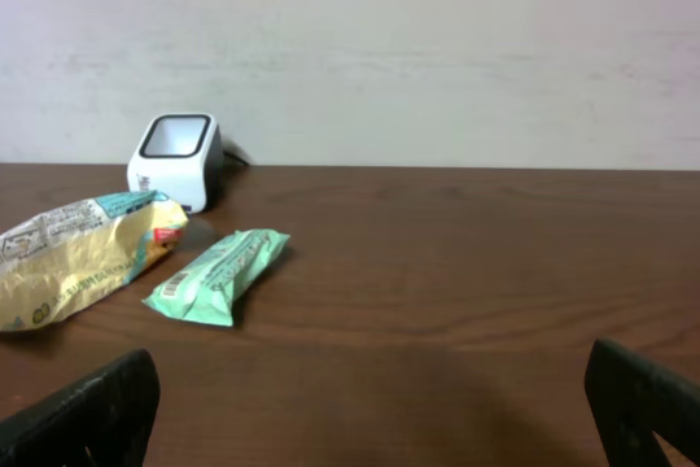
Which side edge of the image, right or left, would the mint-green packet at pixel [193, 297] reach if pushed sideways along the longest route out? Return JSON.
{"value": "right"}
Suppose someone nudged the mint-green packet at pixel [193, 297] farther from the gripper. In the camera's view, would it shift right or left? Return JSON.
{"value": "left"}
